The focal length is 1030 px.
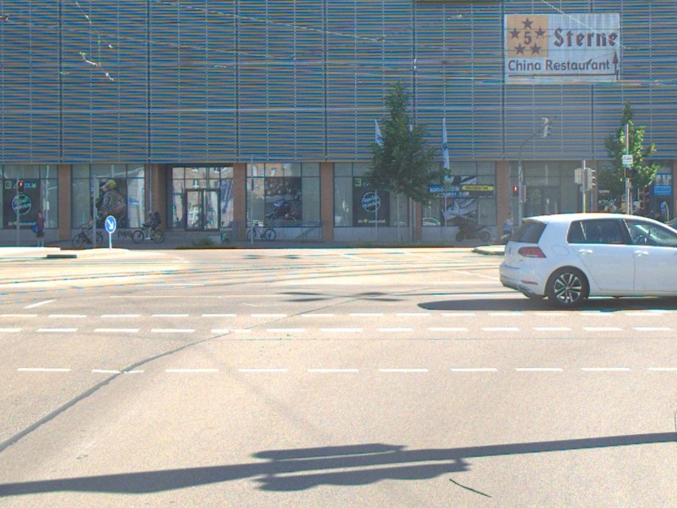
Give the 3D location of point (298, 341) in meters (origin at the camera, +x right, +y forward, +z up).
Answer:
(-0.47, 12.13, -0.97)

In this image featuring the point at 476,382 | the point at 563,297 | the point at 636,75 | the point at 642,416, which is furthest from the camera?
the point at 636,75

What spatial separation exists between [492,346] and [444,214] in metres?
51.4

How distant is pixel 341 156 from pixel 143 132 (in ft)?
39.8

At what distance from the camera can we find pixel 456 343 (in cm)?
1198

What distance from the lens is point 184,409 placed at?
807cm

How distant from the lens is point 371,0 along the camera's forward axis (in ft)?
232

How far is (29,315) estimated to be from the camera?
47.7 ft

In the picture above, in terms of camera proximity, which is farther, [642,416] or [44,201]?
[44,201]

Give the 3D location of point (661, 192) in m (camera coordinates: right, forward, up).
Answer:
(19.67, 62.00, 3.56)

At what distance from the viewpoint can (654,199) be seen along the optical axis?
6202 cm

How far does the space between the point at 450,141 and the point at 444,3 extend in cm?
795

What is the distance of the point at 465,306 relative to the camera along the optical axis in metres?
16.1

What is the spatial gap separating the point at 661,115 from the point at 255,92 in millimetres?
24554

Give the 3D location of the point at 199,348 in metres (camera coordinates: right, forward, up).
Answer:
(-1.50, 11.38, -0.98)

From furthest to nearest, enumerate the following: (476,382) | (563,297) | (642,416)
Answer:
(563,297) → (476,382) → (642,416)

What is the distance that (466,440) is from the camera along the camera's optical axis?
7.13m

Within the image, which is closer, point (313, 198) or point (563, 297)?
point (563, 297)

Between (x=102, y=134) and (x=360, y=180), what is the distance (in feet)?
52.1

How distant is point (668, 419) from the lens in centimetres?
790

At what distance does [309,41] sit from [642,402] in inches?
2191

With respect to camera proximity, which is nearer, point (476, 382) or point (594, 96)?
point (476, 382)

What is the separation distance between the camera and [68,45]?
63.4m
